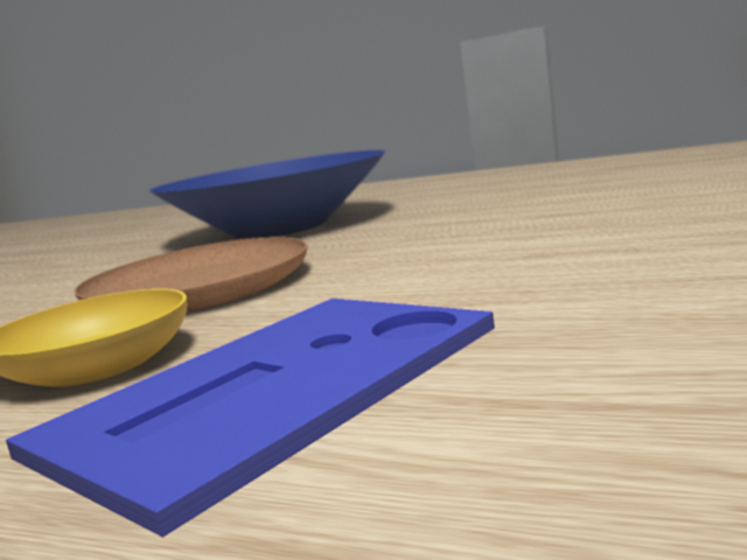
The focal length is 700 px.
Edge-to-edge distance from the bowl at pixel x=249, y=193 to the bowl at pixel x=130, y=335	22.4 cm
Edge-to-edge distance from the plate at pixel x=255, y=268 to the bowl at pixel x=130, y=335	1.6 cm
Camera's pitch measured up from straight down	76°
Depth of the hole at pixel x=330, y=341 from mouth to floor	0.5 cm
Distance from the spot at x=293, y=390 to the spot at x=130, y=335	10.7 cm
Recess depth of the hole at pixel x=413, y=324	0.7 cm
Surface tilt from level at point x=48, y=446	0°
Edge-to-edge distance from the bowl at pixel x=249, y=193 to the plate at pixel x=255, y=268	5.6 cm
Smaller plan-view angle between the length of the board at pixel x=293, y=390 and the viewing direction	43°
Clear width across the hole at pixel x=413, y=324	4.2 cm
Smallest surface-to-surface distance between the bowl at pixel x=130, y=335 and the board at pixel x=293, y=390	2.7 cm
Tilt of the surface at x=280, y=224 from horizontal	38°
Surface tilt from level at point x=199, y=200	43°
